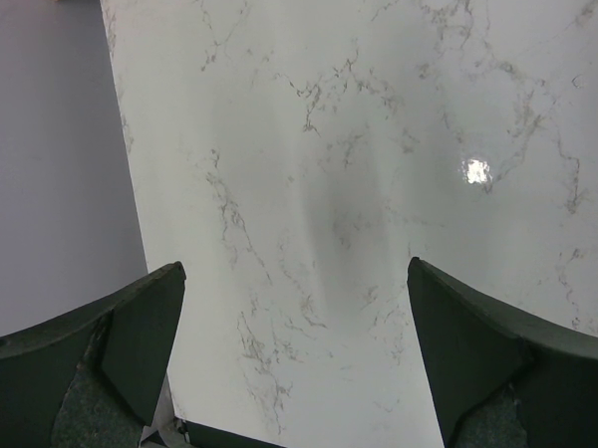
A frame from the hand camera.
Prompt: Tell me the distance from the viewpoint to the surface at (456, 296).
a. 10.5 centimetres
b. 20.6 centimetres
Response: a

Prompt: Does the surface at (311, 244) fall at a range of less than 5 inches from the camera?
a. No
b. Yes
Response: a

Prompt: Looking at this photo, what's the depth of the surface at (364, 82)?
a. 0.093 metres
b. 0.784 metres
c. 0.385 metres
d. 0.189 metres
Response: d

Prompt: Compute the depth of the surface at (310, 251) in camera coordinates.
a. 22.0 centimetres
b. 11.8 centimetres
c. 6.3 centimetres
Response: a

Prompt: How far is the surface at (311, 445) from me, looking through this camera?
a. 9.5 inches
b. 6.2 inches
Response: a

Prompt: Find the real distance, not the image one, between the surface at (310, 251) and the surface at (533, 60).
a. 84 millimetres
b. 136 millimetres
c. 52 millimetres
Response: b

